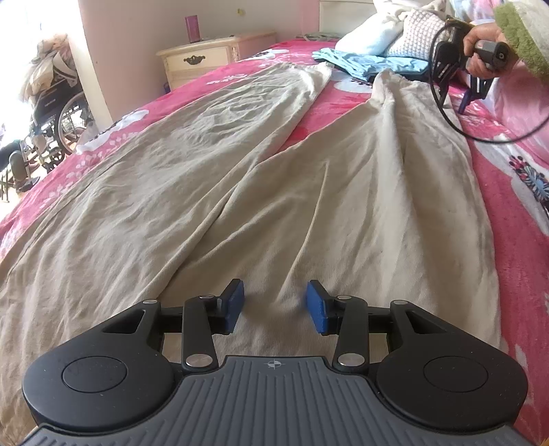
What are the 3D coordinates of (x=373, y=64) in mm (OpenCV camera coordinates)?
(236, -387, 501)

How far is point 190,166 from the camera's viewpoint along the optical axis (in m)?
0.27

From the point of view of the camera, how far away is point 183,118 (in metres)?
0.38

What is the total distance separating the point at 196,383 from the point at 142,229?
7.00 inches

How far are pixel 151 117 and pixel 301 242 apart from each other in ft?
1.33

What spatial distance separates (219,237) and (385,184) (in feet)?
0.51

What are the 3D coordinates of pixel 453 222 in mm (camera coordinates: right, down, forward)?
(155, -2, 186)

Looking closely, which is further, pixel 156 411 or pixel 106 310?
pixel 106 310

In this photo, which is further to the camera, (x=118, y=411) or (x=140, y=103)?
(x=140, y=103)

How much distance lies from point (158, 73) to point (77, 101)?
0.58m

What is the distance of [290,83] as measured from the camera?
474 mm

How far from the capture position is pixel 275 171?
0.787 feet

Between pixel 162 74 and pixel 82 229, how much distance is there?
148.7 centimetres

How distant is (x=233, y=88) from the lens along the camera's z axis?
1.563 feet

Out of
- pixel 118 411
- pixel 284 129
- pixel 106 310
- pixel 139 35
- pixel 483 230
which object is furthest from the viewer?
pixel 139 35

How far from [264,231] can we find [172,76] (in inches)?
55.58

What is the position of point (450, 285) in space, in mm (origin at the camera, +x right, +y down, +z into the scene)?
(123, 43, 148)

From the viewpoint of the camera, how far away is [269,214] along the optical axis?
20.3 cm

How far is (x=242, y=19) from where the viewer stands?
1.15 m

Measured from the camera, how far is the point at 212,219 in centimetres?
19.9

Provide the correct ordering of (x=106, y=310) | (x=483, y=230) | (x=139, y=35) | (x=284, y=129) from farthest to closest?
(x=139, y=35) → (x=284, y=129) → (x=483, y=230) → (x=106, y=310)

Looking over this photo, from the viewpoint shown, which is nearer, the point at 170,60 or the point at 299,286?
the point at 299,286

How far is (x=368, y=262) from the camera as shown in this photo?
169 mm
